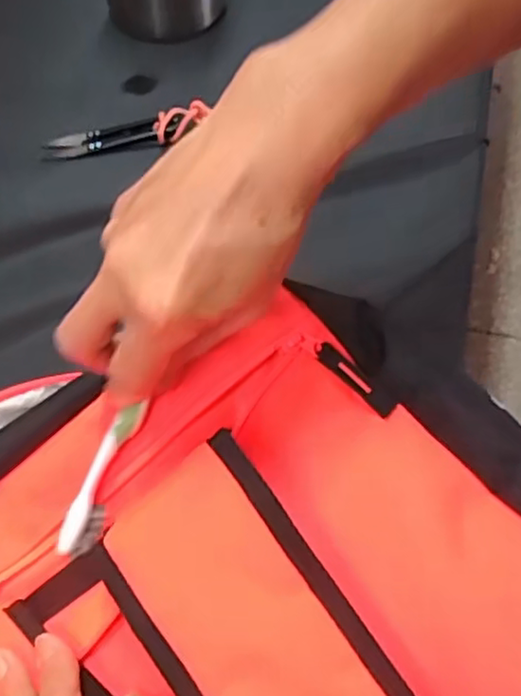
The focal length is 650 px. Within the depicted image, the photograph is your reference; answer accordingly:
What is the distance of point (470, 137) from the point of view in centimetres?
48.5

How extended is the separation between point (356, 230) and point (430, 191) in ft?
0.21

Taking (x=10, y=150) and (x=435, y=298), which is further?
(x=10, y=150)

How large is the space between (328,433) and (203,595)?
0.11 meters

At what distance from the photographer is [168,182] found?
0.857ft

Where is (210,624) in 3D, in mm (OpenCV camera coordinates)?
(-21, 114, 254)

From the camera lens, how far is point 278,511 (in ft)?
0.90

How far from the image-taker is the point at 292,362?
12.89 inches

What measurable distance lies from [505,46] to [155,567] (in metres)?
0.26

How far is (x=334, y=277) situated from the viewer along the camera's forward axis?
0.42 meters

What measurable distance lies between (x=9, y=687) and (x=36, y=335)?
206 mm

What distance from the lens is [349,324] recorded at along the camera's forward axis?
34.3 cm

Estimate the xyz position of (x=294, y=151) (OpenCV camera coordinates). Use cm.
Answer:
(1.1, -7.0, 25.2)

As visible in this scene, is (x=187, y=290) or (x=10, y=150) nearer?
(x=187, y=290)

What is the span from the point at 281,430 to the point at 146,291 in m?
0.12

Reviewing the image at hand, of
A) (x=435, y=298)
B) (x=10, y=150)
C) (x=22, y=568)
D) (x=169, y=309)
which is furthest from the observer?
(x=10, y=150)

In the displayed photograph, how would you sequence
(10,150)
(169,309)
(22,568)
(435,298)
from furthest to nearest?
1. (10,150)
2. (435,298)
3. (22,568)
4. (169,309)

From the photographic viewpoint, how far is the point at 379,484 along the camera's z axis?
320 millimetres

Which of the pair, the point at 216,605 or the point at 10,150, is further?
the point at 10,150

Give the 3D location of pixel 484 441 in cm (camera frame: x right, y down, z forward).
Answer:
(10.6, 4.7, 32.1)

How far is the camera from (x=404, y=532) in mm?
310

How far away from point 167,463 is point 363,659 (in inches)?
5.23

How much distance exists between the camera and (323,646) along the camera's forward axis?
9.89 inches
